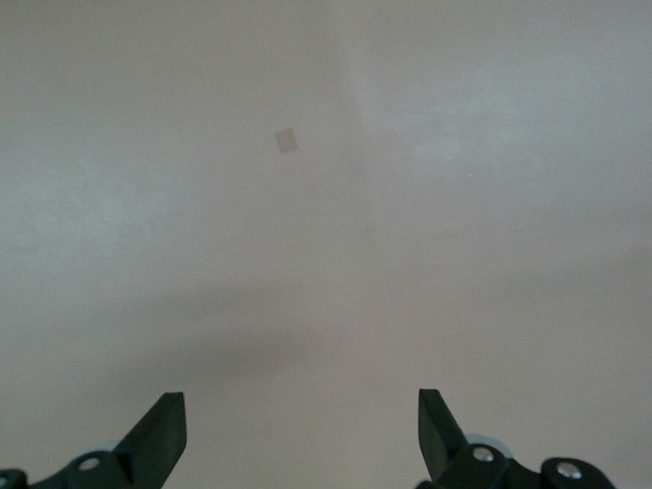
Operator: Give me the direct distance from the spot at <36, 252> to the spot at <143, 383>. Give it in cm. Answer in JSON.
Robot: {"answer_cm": 23.5}
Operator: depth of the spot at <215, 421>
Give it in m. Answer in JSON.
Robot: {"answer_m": 0.570}
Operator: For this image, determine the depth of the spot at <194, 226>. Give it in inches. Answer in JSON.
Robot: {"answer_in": 21.0}
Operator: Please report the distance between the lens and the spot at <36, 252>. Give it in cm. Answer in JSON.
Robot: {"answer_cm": 54.0}
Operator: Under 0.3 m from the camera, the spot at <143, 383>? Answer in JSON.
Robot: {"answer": false}
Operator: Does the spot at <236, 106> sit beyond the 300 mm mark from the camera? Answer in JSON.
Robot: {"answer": true}
